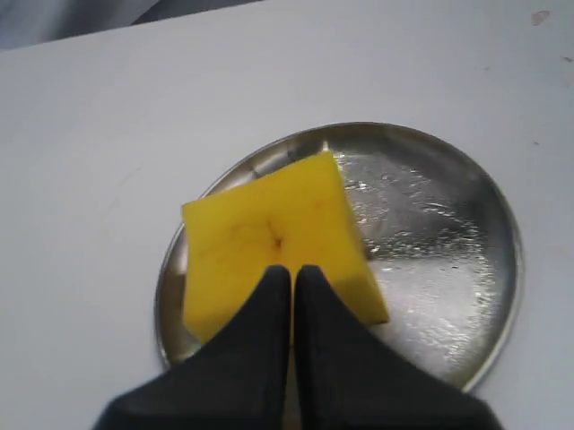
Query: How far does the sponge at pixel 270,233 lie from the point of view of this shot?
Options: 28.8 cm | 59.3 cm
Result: 28.8 cm
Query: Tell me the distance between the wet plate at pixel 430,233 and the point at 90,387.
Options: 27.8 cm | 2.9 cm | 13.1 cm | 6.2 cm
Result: 27.8 cm
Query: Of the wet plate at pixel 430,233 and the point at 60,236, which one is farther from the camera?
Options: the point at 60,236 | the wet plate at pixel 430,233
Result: the point at 60,236
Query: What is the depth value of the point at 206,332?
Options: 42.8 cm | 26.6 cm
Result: 26.6 cm
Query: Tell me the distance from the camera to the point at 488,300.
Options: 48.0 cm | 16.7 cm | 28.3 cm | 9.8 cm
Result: 28.3 cm
